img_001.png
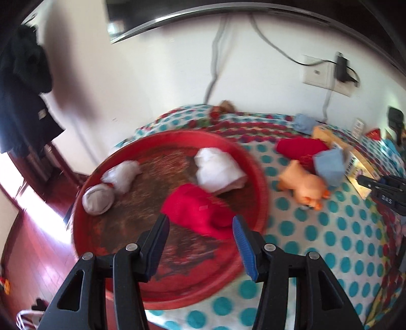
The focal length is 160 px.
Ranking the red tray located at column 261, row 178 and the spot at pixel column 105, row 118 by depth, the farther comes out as the spot at pixel column 105, row 118.
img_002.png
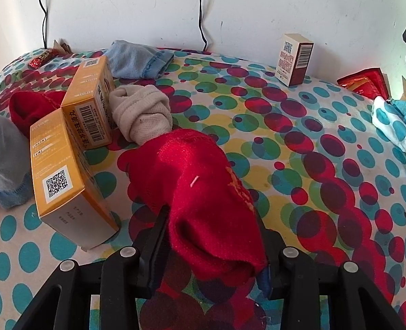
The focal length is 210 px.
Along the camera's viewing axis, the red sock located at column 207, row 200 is 2.8in out.
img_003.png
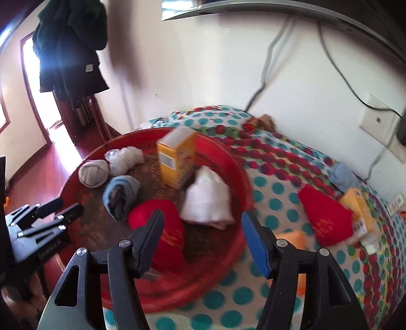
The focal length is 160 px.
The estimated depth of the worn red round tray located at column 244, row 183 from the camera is 8.2in.
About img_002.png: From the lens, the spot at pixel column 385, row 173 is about 5.9in away.
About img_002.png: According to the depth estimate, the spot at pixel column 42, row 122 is 4.5in from the camera.
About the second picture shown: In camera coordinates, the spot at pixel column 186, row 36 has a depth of 10.6in.
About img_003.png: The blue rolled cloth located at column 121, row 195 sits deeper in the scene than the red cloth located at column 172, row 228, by 1.2in.
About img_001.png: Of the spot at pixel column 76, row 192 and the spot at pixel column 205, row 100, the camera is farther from the spot at pixel column 76, row 192.
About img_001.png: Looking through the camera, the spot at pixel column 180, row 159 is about 12.4in away.
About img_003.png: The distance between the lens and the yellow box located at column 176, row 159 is 7.9in.
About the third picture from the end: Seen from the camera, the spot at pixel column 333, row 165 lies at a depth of 6.8in.
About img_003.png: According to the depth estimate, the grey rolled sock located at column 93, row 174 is 8.9in from the camera.
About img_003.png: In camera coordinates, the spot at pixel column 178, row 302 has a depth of 4.1in.
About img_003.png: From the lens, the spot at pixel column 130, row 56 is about 22.9in away.
